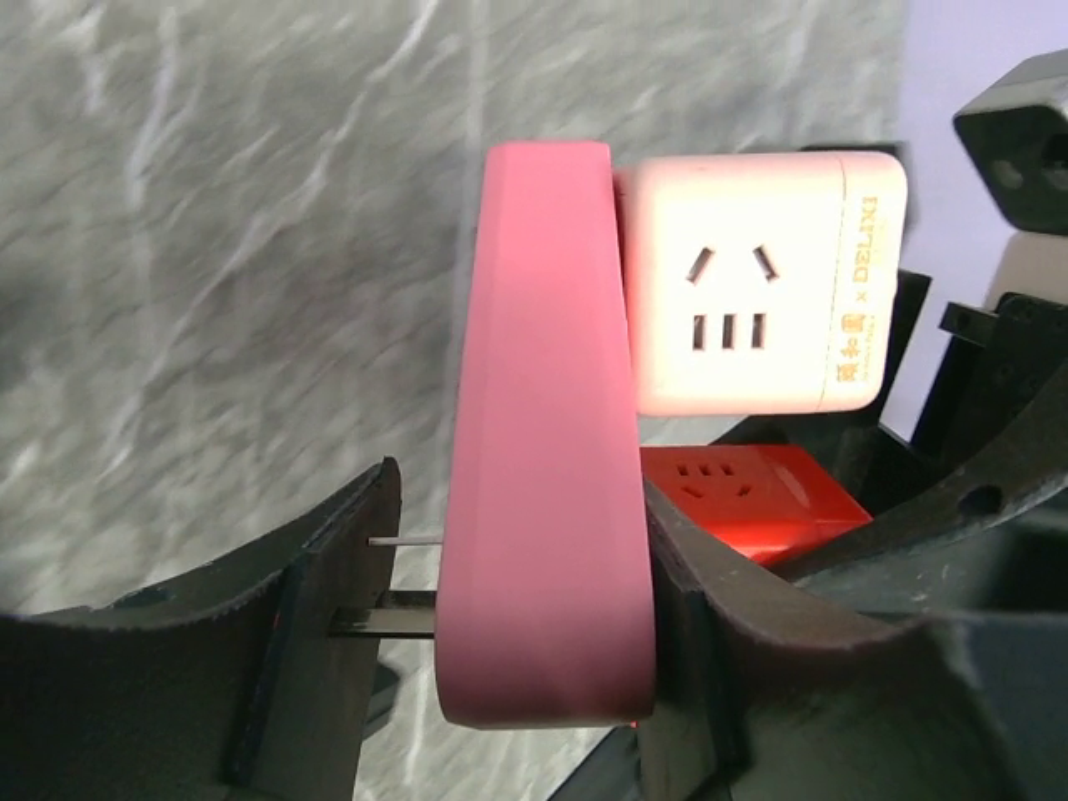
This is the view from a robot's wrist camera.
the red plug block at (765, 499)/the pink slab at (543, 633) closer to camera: The pink slab
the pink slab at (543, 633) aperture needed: 3 cm
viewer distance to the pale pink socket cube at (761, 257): 14 cm
